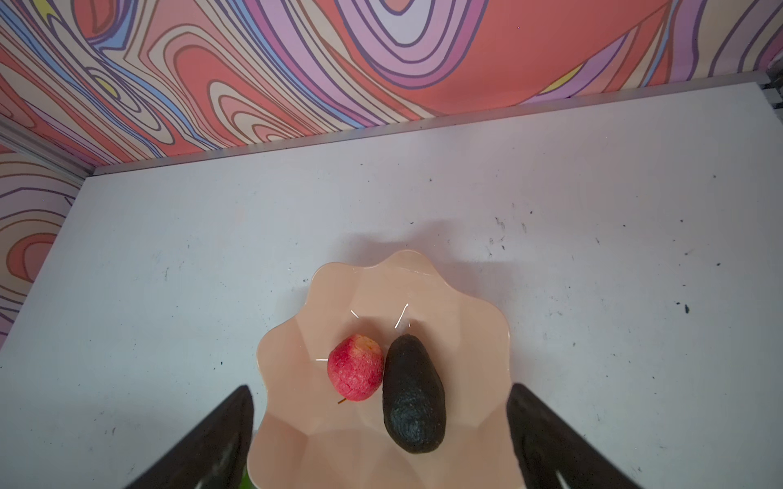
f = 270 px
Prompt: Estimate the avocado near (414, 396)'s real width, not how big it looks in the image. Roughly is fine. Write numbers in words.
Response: Two inches.

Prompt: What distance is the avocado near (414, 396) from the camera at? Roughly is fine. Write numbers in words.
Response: Nine inches.

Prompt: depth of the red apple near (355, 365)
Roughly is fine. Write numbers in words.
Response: Ten inches.

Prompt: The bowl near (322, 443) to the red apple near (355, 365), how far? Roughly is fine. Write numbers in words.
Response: Three inches.

